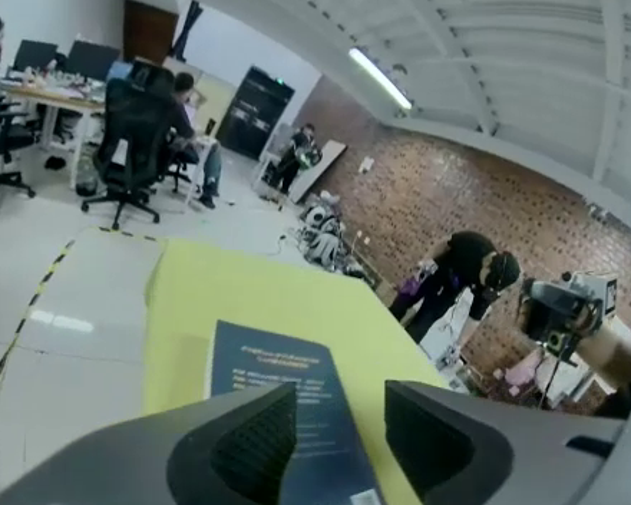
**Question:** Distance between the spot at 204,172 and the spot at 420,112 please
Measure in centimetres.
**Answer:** 374.1 centimetres

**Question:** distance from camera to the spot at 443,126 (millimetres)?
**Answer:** 2990 millimetres

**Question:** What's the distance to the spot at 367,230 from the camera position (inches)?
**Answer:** 148.3 inches

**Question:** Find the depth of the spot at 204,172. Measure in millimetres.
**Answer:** 2291 millimetres

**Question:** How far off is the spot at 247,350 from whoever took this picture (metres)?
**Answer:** 0.257 metres

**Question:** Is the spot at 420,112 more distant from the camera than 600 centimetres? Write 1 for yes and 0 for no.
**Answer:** 0

